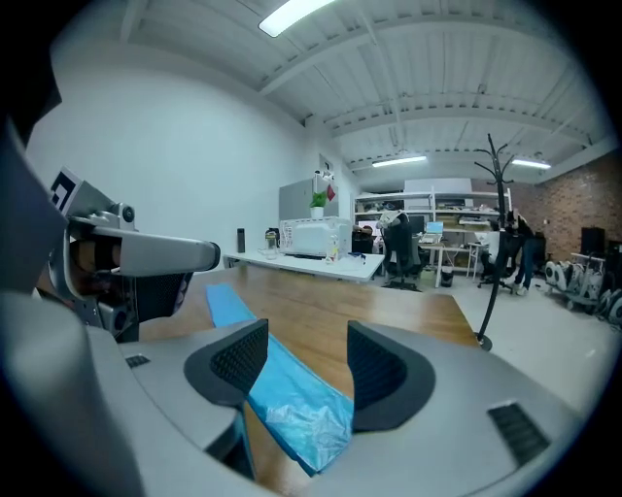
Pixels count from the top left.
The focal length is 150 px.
distance camera pixel 430,260
Use feet. No need to be exact. Format: JSON

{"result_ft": 9}

Could you tell me how far apart pixel 242,144 and pixel 389,128 really are? Use feet. No need to be exact. Format: JSON

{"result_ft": 8}

Pixel 242,144 vs pixel 270,193: is the first one farther from the camera? Format: JSON

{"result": false}

For pixel 366,230 and pixel 305,261, how much farther from the camera is the first? Use feet. No need to be exact. Format: JSON

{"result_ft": 5}

How far back from pixel 288,166 is pixel 389,128 along the optical axis? Use feet. No need to be exact. Format: JSON

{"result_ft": 1}

